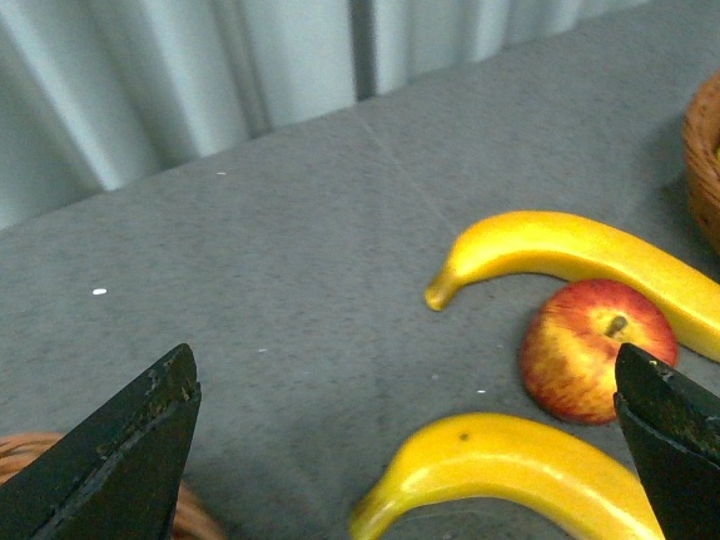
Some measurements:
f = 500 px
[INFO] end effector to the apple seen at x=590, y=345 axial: 10.4 centimetres.
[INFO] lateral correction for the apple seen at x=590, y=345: Right.
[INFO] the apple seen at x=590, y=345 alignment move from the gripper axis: 10.5 centimetres right, 9.0 centimetres down.
